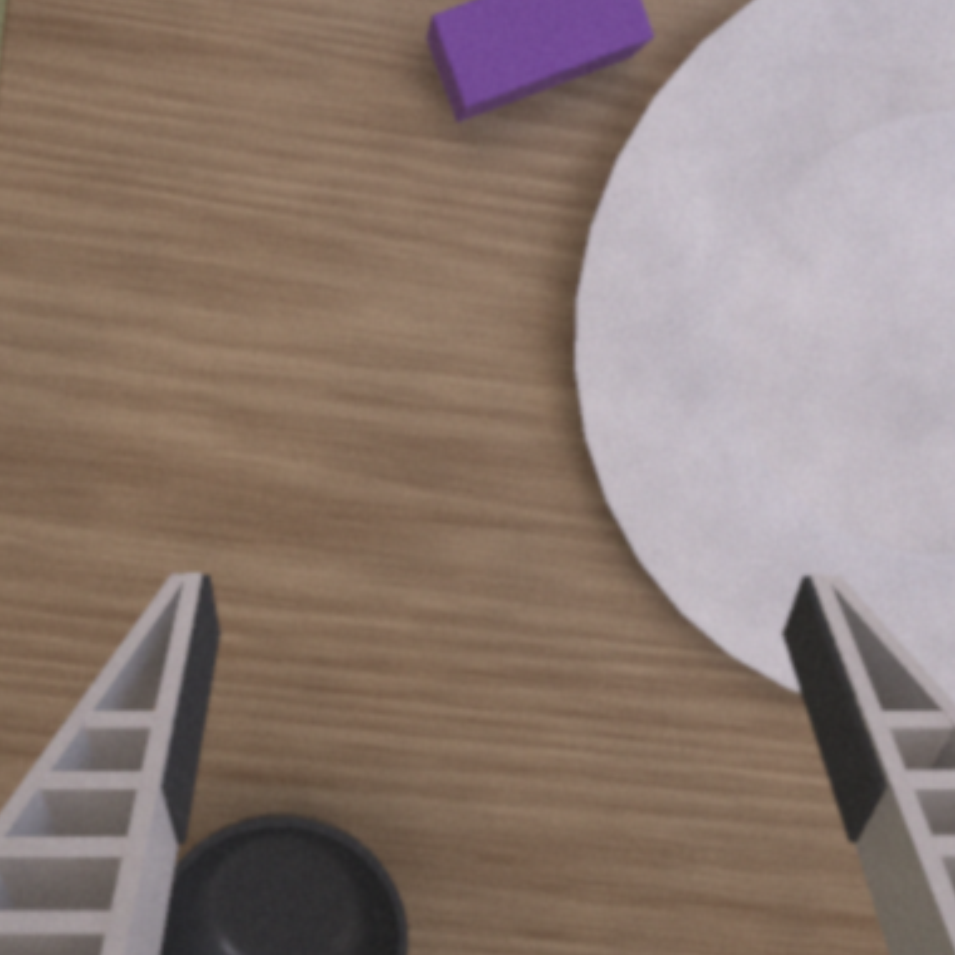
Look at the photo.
Tell me whether the plate at (928, 315) is left or right of the end effector.
1: right
2: left
1
how far left or right do the fingers have to go to be in line with the block at (539, 33)
1: 2.8cm right
2: 2.8cm left
1
What's the remaining forward stroke to the bowl at (282, 916)?
1: 4.4cm
2: 2.0cm
3: 9.3cm
3
If I wanted my jaws lined up with the bowl at (282, 916), how far would I slide sideways?
1: 5.5cm left
2: 5.5cm right
1
Robot self-check: advance 10cm in gripper direction; still short of the block at (539, 33)?
1: No
2: Yes
2
how far from the spot at (619, 317) are the gripper tips right now
1: 24.3cm
2: 50.6cm
1
From the jaws, how far left or right is the spot at (735, 496)?
1: 9.6cm left
2: 9.6cm right
2
